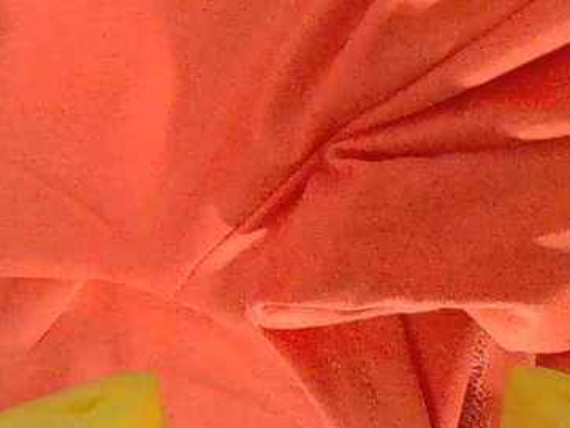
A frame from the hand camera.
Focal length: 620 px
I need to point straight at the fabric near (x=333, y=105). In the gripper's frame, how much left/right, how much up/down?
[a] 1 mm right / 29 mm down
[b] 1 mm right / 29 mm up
[b] 1 mm right / 29 mm up
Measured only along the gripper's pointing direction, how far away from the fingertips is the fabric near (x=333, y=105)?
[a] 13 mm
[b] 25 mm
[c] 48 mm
[c] 48 mm
